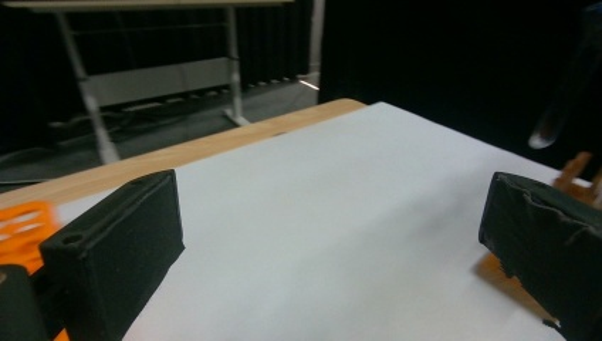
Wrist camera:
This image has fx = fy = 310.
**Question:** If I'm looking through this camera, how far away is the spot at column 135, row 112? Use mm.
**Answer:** approximately 1952 millimetres

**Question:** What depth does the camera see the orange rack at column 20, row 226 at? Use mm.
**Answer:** approximately 257 millimetres

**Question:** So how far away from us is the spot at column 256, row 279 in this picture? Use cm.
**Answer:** approximately 27.9 centimetres

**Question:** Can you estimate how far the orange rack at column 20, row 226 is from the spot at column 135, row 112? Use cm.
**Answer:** approximately 192.5 centimetres

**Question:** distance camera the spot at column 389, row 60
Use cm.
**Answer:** approximately 125.1 centimetres

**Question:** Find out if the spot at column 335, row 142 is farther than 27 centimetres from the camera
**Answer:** yes

